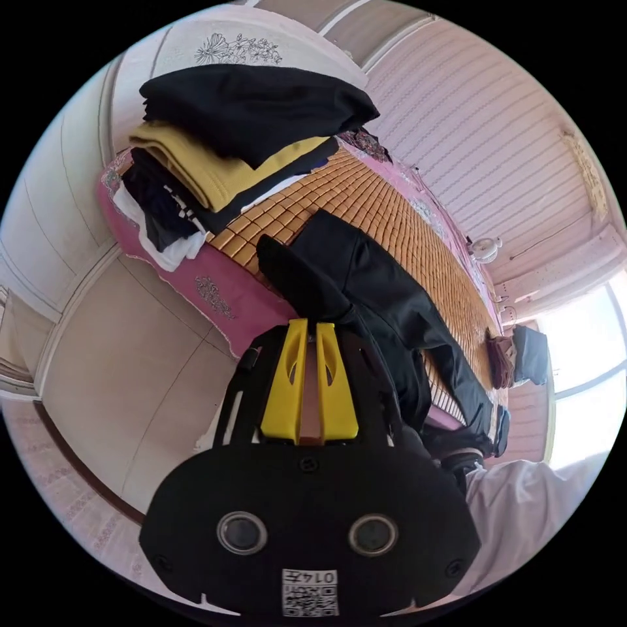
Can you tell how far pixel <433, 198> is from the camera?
Close to 1.315 m.

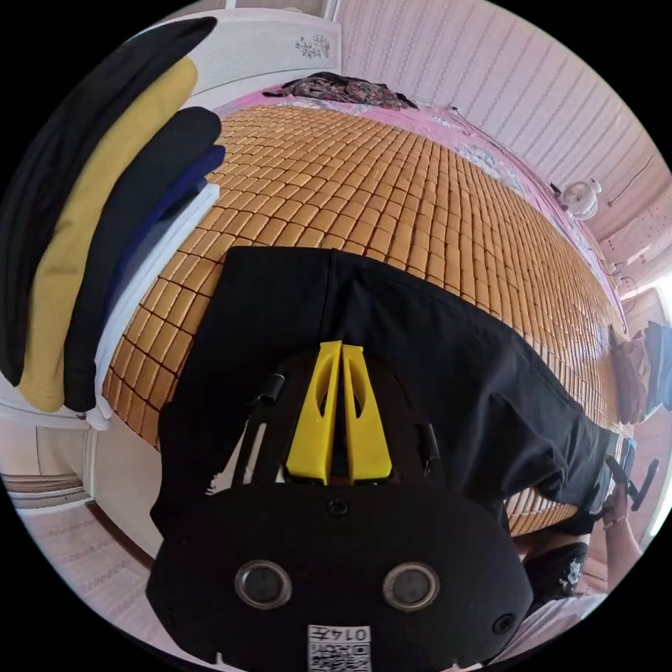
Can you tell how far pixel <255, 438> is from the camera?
Close to 0.067 m.

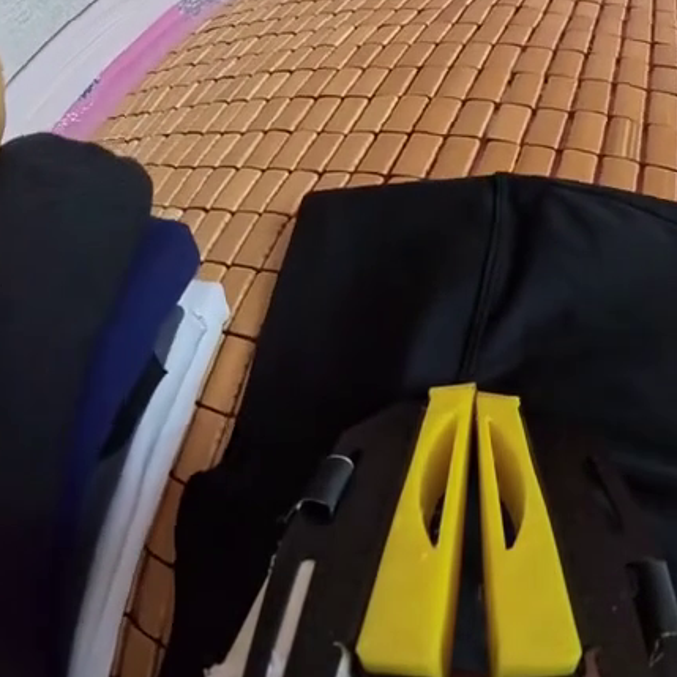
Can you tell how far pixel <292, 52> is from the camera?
Close to 0.427 m.

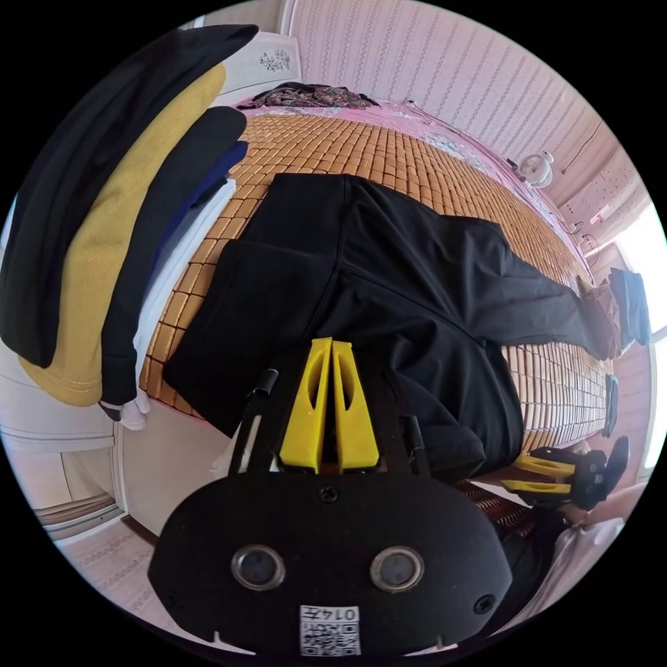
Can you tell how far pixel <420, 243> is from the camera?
Close to 0.247 m.

